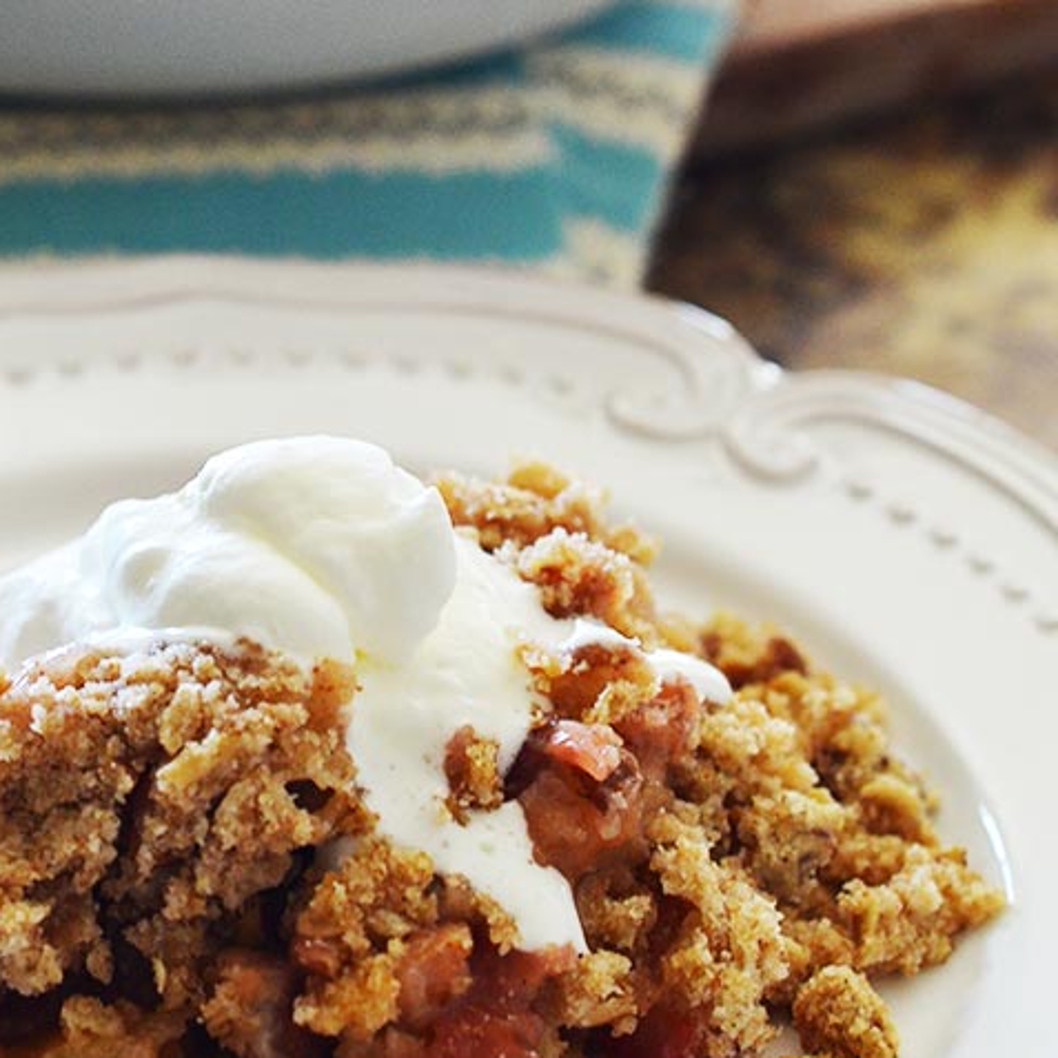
> How far into the scene is the surface at column 329, row 961, counting from the camera? (in mm) No need to be exact. Number only.
401
> Along the viewing direction, how far away is the whipped cream dollop? (in mm) No need to be exact. Number only.
415
> Say the depth of the surface at column 1001, row 886. (in mm) No need to be exact. Number only.
442
